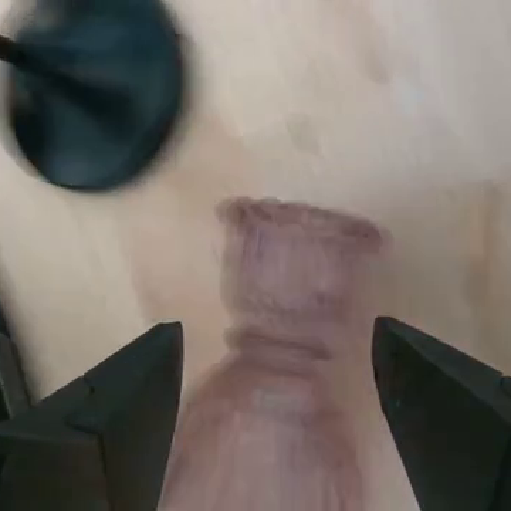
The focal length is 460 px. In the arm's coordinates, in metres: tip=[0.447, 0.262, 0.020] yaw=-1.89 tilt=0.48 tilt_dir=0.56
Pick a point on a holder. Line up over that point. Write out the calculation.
Holder: at (293, 327)
Spot straight below the gripper: (296, 327)
Offset right in the image ~ -0.001 m
Offset up in the image ~ 0.000 m
Image right, in the arm's axes = (cos(yaw), sin(yaw)) = (cos(-1.89), sin(-1.89)) = (-0.314, -0.949)
Image up, in the arm's axes = (-sin(yaw), cos(yaw)) = (0.949, -0.314)
Move = offset right * image right + offset up * image up = -0.001 * (-0.314, -0.949) + 0.000 * (0.949, -0.314) = (0.000, 0.001) m
New position = tip + move = (0.447, 0.262) + (0.000, 0.001) = (0.447, 0.263) m
Length of the move = sqrt(0.000**2 + 0.001**2) = 0.001 m
Lined up to begin with (within 0.02 m)? 0.001 < 0.02, so yes
